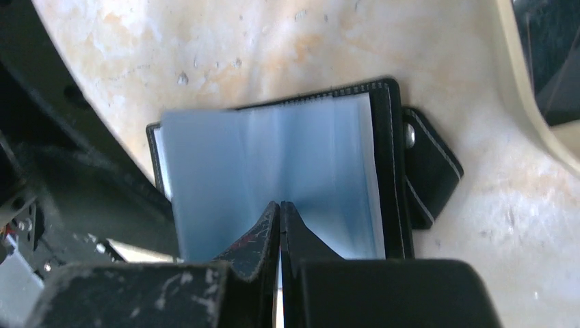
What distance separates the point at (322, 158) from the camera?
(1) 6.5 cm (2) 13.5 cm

(2) 13.5 cm

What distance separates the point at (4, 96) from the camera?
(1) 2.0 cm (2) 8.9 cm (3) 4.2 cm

(2) 8.9 cm

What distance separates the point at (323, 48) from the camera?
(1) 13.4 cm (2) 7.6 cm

(1) 13.4 cm

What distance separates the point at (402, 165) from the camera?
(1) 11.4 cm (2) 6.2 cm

(1) 11.4 cm

